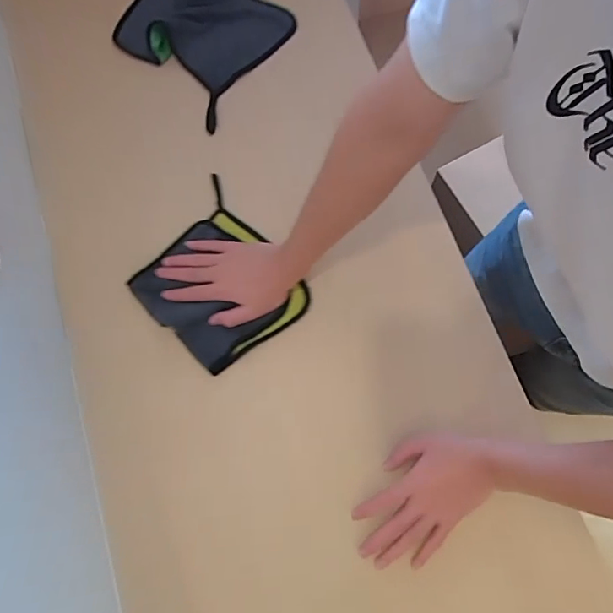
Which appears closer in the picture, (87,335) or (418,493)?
(418,493)

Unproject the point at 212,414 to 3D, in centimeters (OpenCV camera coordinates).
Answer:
(-13.5, 15.5, 69.7)

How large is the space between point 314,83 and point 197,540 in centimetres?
64.8

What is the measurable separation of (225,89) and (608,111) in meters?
0.519

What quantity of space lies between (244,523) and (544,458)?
0.393m

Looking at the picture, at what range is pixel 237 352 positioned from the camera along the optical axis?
1.827 ft

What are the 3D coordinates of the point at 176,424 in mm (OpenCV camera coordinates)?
(-182, 165, 684)

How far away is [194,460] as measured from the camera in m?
0.671

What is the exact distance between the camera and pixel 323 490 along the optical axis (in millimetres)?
672

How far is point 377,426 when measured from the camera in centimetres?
70.5

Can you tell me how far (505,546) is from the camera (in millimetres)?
589

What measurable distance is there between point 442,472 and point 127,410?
0.430 m

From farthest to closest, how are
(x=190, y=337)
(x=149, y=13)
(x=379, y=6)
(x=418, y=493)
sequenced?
(x=379, y=6) > (x=149, y=13) > (x=190, y=337) > (x=418, y=493)

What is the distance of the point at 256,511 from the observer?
25.72 inches

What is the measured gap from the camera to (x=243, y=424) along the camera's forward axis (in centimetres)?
69.9

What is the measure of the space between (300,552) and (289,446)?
13.5 cm

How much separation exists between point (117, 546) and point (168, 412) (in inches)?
6.64

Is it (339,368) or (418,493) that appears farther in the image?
(339,368)

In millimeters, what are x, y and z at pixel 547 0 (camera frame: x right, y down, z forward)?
(113, -143, 207)

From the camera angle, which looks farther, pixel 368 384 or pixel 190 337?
pixel 368 384

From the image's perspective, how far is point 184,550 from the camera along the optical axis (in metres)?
0.612

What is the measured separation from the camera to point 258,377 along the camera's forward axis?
0.711m

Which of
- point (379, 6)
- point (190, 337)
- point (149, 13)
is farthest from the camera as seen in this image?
point (379, 6)
